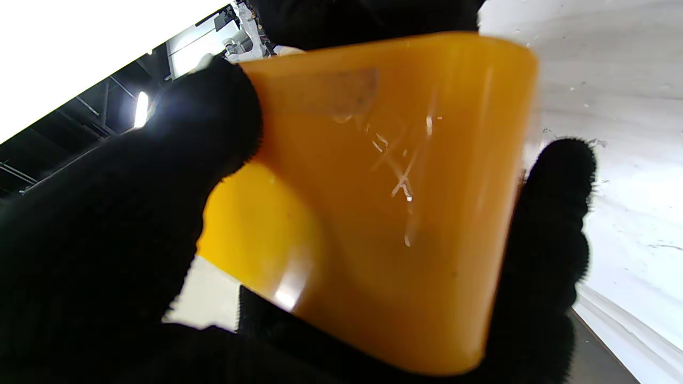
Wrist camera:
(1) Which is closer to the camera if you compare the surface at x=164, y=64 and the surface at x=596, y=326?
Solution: surface at x=596, y=326
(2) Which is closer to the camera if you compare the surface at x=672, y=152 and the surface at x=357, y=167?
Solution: surface at x=357, y=167
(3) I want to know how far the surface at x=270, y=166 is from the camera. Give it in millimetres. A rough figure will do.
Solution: 84
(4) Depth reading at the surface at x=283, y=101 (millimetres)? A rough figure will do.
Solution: 77
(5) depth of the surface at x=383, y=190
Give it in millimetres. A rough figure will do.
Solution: 65
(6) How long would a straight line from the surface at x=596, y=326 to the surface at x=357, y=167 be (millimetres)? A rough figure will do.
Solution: 461
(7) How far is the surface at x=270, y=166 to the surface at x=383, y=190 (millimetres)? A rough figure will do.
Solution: 36
